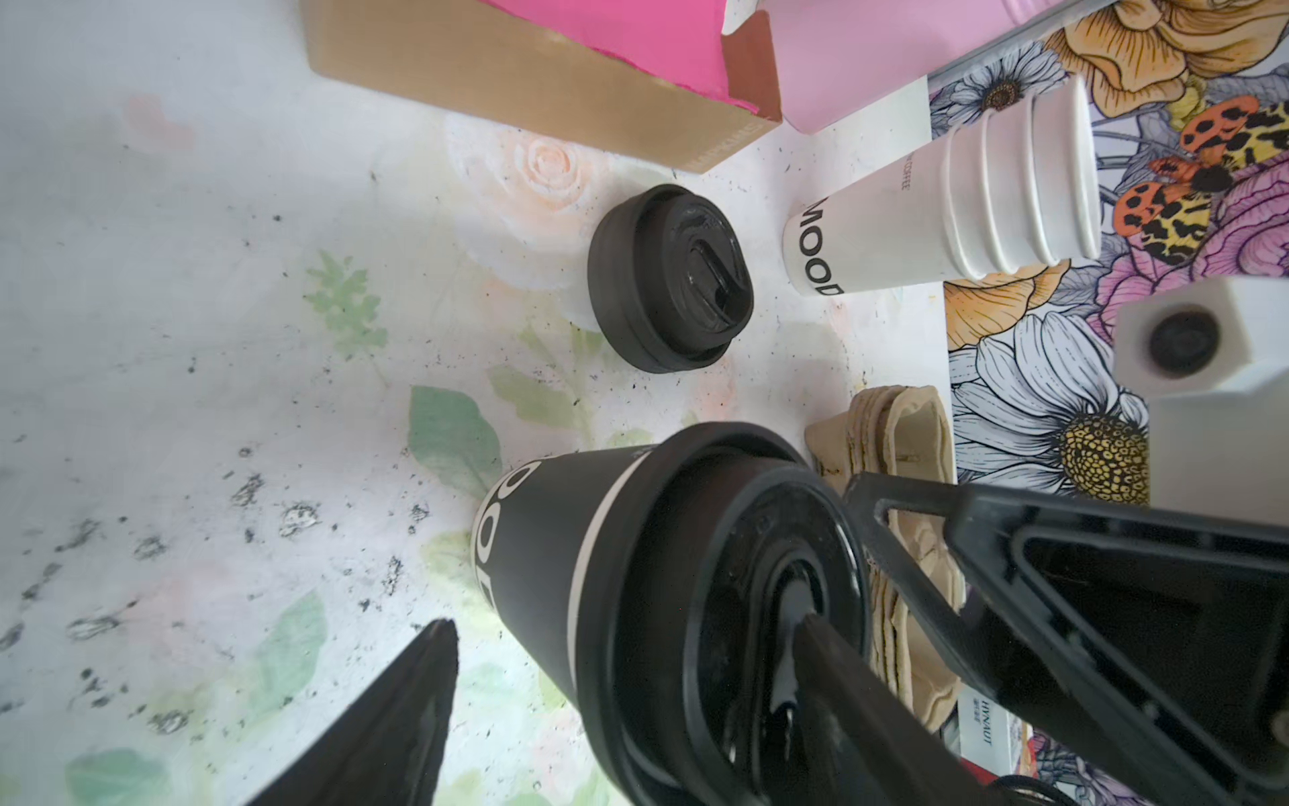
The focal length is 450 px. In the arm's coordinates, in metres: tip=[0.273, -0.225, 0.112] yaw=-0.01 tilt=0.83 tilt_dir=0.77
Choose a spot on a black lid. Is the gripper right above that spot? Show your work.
Black lid: at (703, 552)
Spot straight below the gripper: (631, 646)
Gap right in the image: about 0.004 m
Gap up in the image: about 0.021 m
Image right, in the arm's axes = (cos(yaw), sin(yaw)) = (cos(-0.01), sin(-0.01)) = (1.000, -0.010)
Image up, in the arm's axes = (-sin(yaw), cos(yaw)) = (0.010, 1.000)
Move = gap right * image right + gap up * image up = 0.004 * (1.000, -0.010) + 0.021 * (0.010, 1.000) = (0.004, 0.021) m
Goal = tip + move = (0.273, -0.225) + (0.004, 0.021) = (0.277, -0.204) m
Length of the move = sqrt(0.004^2 + 0.021^2) = 0.021 m
Lined up (within 0.02 m)? 0.021 >= 0.02, so no
